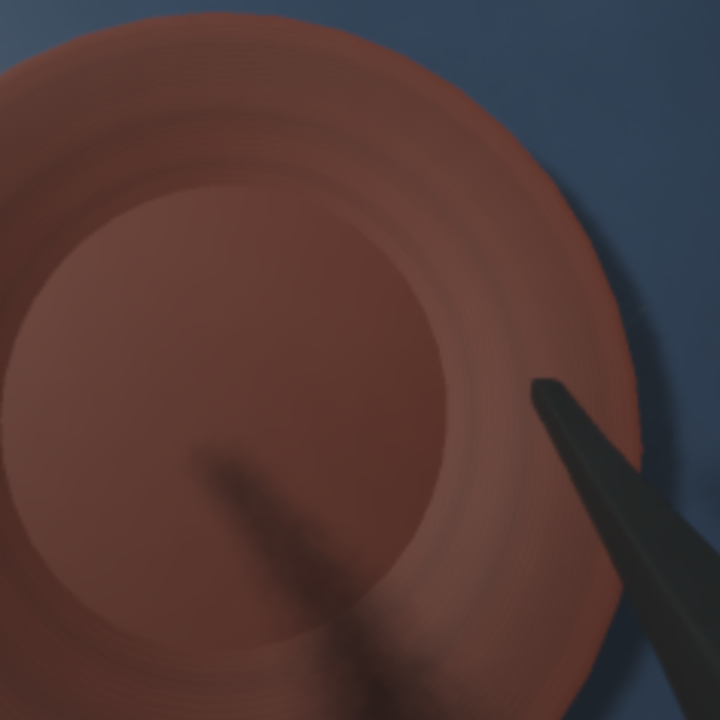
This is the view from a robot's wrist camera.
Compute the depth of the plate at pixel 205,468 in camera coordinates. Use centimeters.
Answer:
19 cm
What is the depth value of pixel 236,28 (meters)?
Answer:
0.18 m
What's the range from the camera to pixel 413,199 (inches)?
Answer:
8 in
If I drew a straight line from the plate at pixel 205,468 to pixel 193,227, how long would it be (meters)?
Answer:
0.06 m
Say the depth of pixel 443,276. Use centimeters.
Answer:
20 cm
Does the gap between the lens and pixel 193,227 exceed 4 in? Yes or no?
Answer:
yes
